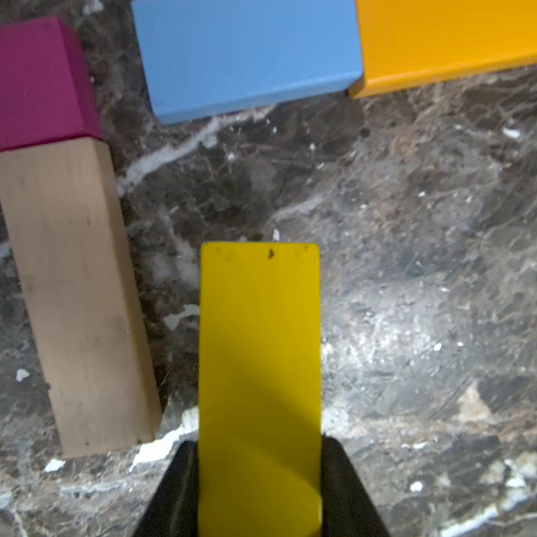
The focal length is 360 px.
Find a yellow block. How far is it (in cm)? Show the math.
Pixel: (258, 449)
Edge pixels: (199, 411), (320, 411)
Apparent size = 320 - 199 = 121 px
True size ~ 2.8 cm
Depth = focal length * true size / apparent size = 360 * 2.8 / 121 = 8.3 cm
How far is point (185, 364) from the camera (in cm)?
12.4
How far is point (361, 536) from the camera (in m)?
0.06
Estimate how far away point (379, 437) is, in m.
0.13
